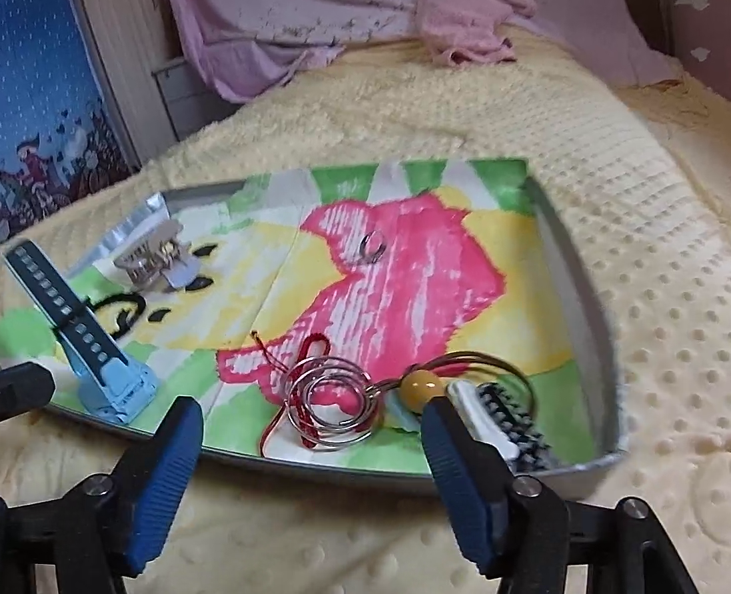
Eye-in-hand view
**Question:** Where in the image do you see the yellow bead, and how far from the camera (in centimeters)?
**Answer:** <422, 383>, 17 cm

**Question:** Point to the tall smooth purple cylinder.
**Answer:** There isn't a tall smooth purple cylinder in this view.

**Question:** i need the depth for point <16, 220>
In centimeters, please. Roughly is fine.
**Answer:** Looks like 70 cm.

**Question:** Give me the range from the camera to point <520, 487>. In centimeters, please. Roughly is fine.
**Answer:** 8 cm from the camera.

